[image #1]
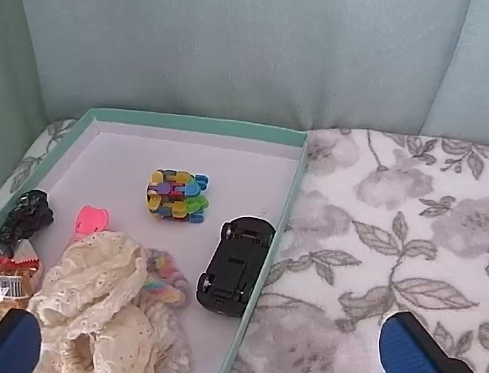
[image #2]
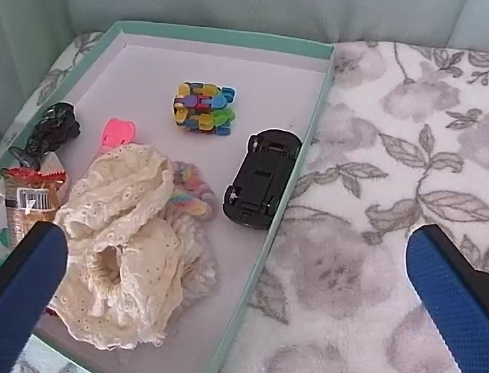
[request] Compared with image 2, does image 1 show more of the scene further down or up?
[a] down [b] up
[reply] [b]
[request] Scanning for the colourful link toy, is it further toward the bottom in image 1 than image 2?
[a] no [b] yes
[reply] [b]
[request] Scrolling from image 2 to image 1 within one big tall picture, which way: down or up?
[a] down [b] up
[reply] [b]
